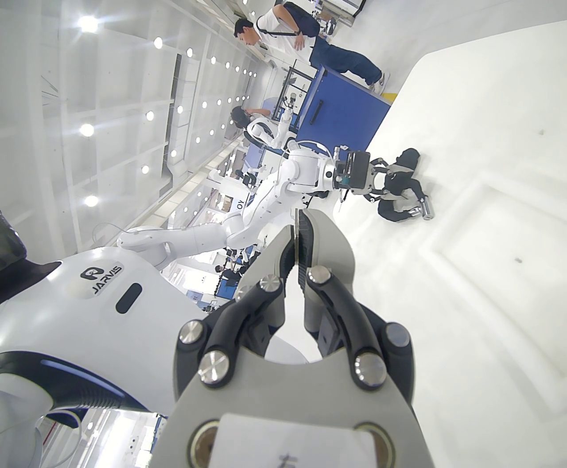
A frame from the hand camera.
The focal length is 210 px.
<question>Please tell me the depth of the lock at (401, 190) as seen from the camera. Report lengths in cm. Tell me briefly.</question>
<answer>The z-distance from the camera to the lock at (401, 190) is 43.9 centimetres.</answer>
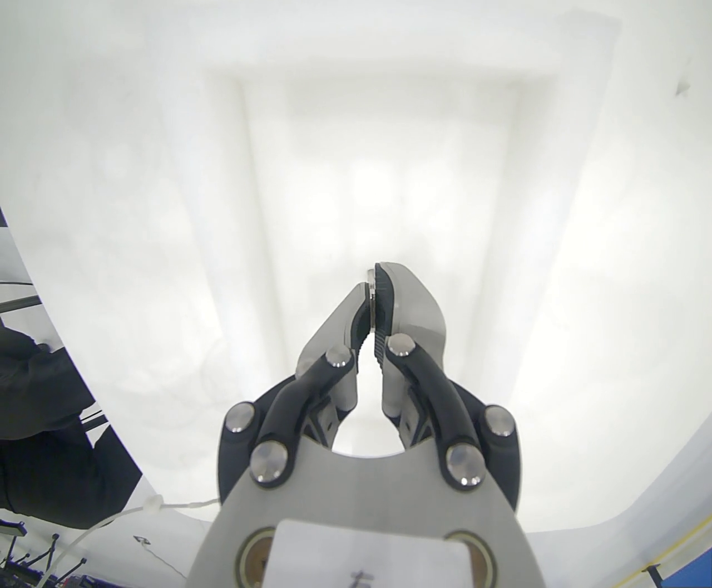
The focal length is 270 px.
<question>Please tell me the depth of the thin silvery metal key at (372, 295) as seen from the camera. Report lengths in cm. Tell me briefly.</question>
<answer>The z-distance from the camera to the thin silvery metal key at (372, 295) is 12.2 centimetres.</answer>
